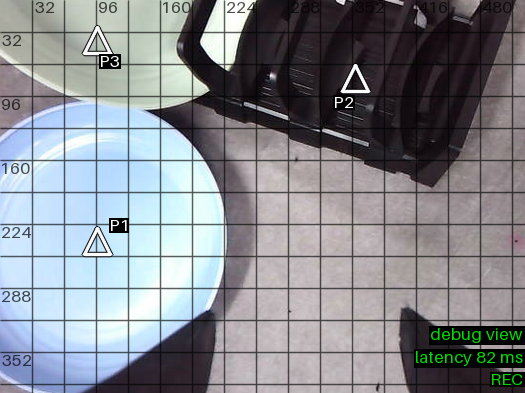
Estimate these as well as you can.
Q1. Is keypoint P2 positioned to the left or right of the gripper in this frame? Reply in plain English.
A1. To reach keypoint P2, the hand has to go right.

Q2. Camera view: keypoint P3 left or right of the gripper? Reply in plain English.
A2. From the hand's current position, keypoint P3 is to the left.

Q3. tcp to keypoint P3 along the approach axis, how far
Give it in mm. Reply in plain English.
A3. In the gripper's forward direction, the gap from the tips to keypoint P3 measures 194 mm.

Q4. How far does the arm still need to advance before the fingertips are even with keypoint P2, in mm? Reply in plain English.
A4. The approach depth from the fingertips to keypoint P2 is about 215 mm.

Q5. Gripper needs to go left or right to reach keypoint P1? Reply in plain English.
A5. Horizontally, keypoint P1 is offset from the gripper to the left.

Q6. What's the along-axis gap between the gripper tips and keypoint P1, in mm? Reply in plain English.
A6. The along-axis distance from the fingertips to keypoint P1 works out to 179 mm.

